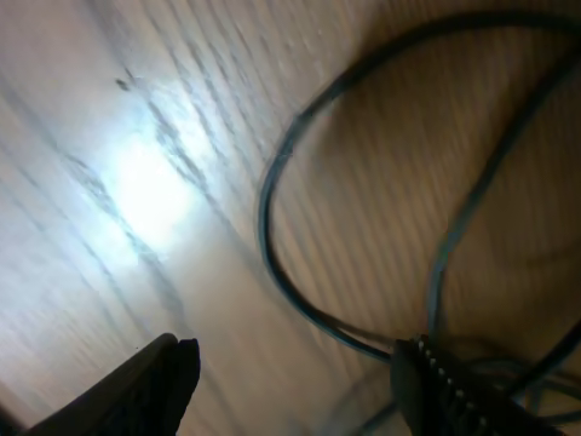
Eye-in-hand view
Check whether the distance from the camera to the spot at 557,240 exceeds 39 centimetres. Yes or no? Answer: no
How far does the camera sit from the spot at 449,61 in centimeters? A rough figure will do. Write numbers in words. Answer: thirteen centimetres
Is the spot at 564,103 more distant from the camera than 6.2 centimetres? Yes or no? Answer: yes
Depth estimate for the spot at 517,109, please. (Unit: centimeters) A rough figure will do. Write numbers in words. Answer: fourteen centimetres
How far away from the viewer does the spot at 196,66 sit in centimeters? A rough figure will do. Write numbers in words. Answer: fourteen centimetres
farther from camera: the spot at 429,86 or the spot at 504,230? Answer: the spot at 504,230
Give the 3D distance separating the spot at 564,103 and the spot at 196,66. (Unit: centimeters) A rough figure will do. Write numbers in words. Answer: thirteen centimetres
